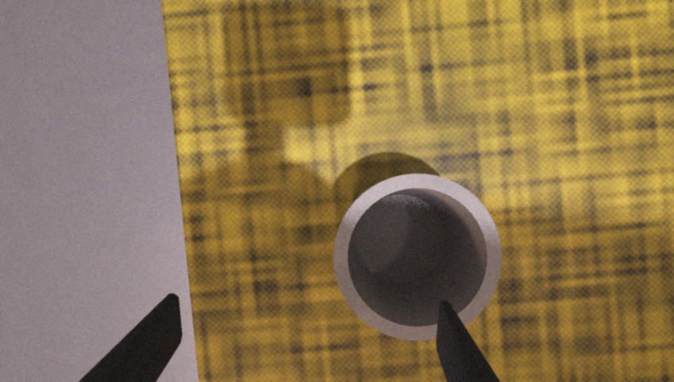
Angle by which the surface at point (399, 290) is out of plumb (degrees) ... 9°
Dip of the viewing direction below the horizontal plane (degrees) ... 88°
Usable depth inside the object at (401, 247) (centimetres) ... 4.9 centimetres
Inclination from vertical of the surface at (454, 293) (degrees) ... 2°
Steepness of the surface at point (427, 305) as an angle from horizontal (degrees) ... 87°
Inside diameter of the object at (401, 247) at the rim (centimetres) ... 4.8 centimetres
